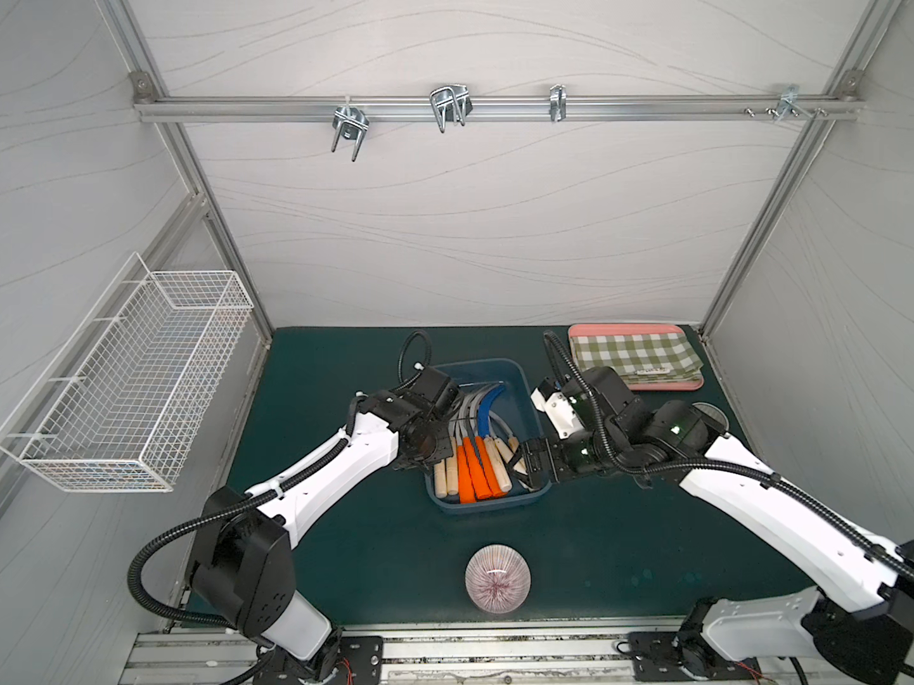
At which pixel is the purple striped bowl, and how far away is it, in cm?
(497, 578), 82.4 cm
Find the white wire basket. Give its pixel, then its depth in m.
(121, 405), 0.692 m
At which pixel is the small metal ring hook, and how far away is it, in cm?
(559, 108), 79.2 cm
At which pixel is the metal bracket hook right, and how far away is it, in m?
(788, 99), 0.780 m
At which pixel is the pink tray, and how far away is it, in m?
(577, 331), 1.248 m
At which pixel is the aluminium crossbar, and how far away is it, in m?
(814, 106), 0.812 m
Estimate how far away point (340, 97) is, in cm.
79.2
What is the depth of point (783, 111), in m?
0.80
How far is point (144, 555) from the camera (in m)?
0.40
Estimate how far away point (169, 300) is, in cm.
81.2
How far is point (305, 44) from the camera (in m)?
0.77
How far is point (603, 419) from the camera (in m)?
0.55
